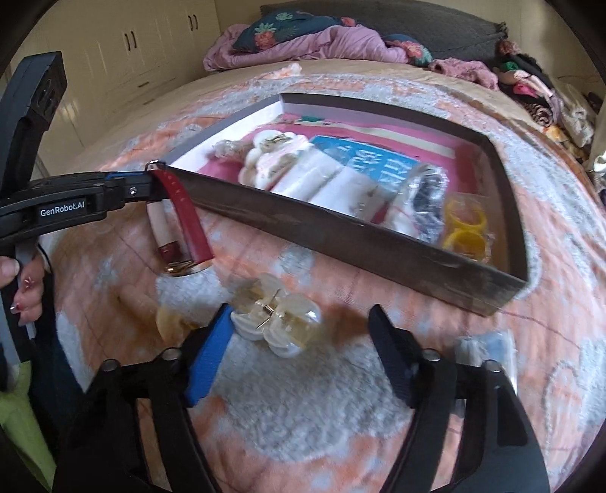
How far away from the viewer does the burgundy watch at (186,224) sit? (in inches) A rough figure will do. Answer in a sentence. Looking through the camera, the burgundy watch at (186,224) is about 5 inches away.
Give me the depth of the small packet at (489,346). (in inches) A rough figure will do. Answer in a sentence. The estimated depth of the small packet at (489,346) from the camera is 3 inches.
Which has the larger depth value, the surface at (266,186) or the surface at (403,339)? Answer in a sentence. Of the surface at (266,186) and the surface at (403,339), the camera is farther from the surface at (266,186).
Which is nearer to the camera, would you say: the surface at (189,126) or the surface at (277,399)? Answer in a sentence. For the surface at (189,126) versus the surface at (277,399), closer to the camera is the surface at (277,399).
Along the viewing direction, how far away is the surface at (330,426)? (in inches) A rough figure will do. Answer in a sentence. The surface at (330,426) appears at a camera distance of 4 inches.
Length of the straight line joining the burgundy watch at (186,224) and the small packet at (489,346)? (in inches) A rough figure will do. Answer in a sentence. The burgundy watch at (186,224) and the small packet at (489,346) are 7 inches apart.
